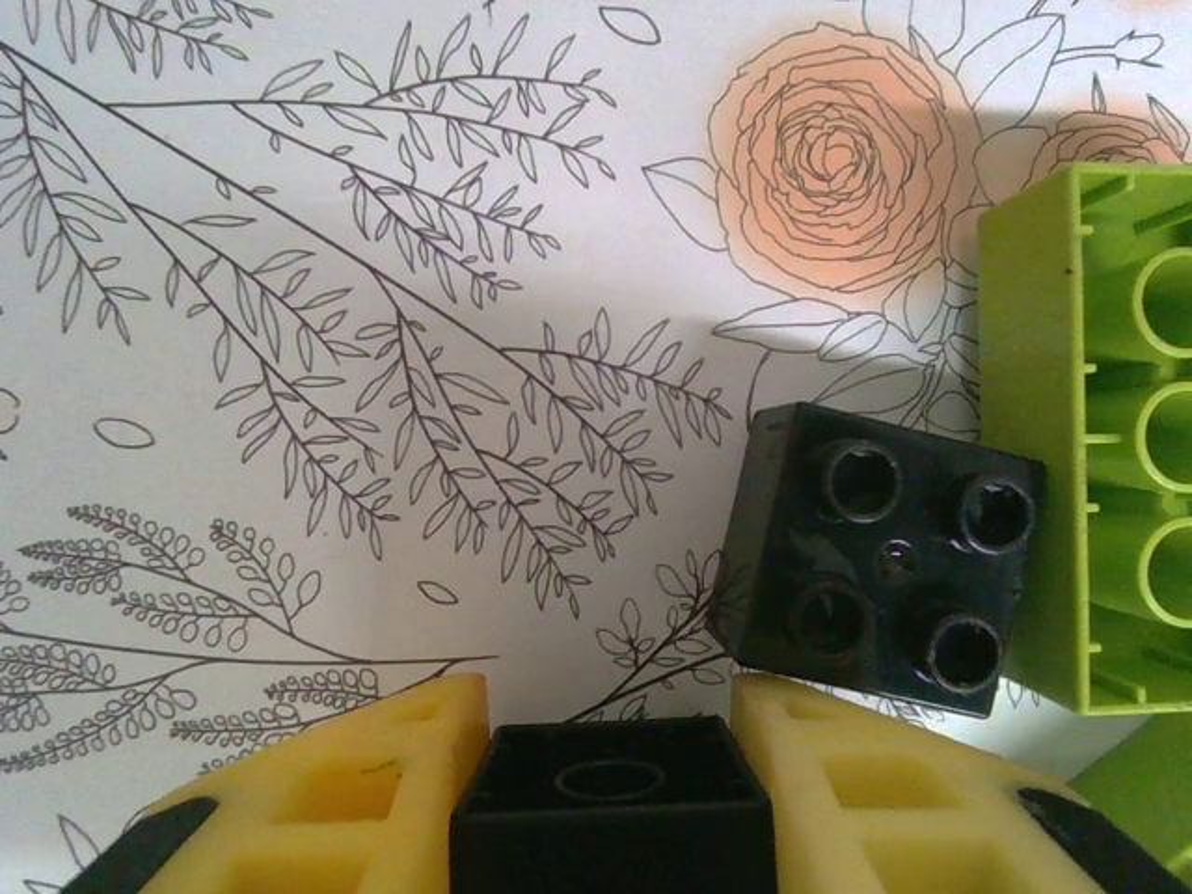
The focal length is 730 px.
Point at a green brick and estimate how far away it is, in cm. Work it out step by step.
Pixel: (1086, 256)
Edges: (1084, 164), (1084, 712)
Size in the image = 712 - 164 = 548 px
Actual size ~ 6.2 cm
Distance from the camera = focal length * actual size / size in the image = 730 * 6.2 / 548 = 8.3 cm
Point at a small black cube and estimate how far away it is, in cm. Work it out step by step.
Pixel: (636, 805)
Edges: (459, 805), (770, 805)
Size in the image = 770 - 459 = 311 px
Actual size ~ 3.0 cm
Distance from the camera = focal length * actual size / size in the image = 730 * 3.0 / 311 = 7.0 cm
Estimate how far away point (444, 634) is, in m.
0.100
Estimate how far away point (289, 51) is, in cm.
10.0
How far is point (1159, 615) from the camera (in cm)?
8.4
